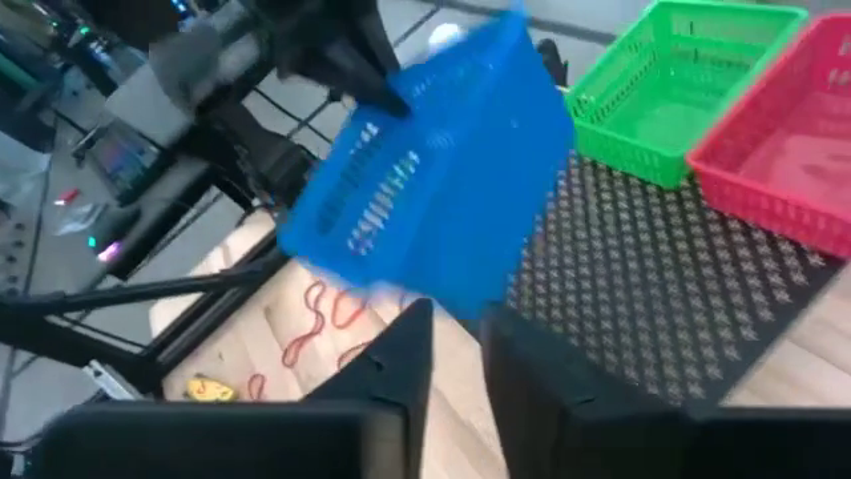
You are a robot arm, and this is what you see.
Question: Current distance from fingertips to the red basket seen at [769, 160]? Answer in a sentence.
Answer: Right now, the red basket seen at [769, 160] is 0.321 metres from the gripper tips.

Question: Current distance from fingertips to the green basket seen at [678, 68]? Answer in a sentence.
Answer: Right now, the green basket seen at [678, 68] is 0.400 metres from the gripper tips.

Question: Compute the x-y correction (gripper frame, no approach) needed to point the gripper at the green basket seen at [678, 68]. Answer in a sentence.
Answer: The sideways and vertical offset from the gripper's axis to the green basket seen at [678, 68] is 0.223 metres to the right and 0.067 metres up.

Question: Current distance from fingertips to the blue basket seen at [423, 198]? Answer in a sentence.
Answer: Right now, the blue basket seen at [423, 198] is 0.078 metres from the gripper tips.

